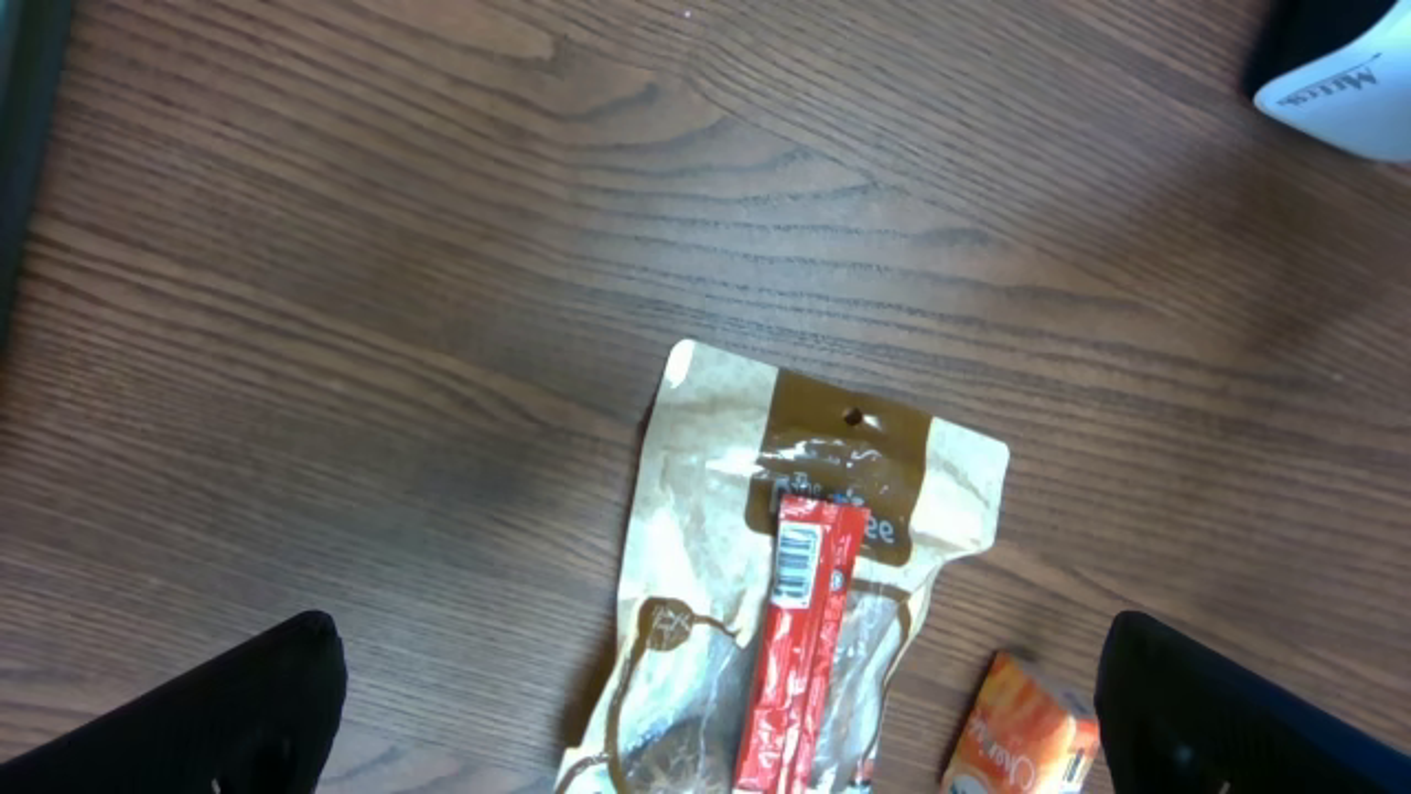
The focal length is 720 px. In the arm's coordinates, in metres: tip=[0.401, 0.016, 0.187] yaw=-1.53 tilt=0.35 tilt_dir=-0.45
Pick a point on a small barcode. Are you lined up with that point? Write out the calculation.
Small barcode: pixel (796, 554)
Spot straight below the gripper: (623, 411)
Gap right in the image: about 0.061 m
Gap up in the image: about -0.049 m
Image right, in the arm's axes = (cos(yaw), sin(yaw)) = (cos(-1.53), sin(-1.53)) = (0.041, -0.999)
Image up, in the arm's axes = (-sin(yaw), cos(yaw)) = (0.999, 0.041)
Move = gap right * image right + gap up * image up = 0.061 * (0.041, -0.999) + (-0.049) * (0.999, 0.041) = (-0.046, -0.063) m
Target = tip + move = (0.401, 0.016) + (-0.046, -0.063) = (0.355, -0.047) m
Length of the move = sqrt((-0.046)^2 + (-0.063)^2) = 0.078 m
Lined up (within 0.02 m)? 0.078 >= 0.02, so no
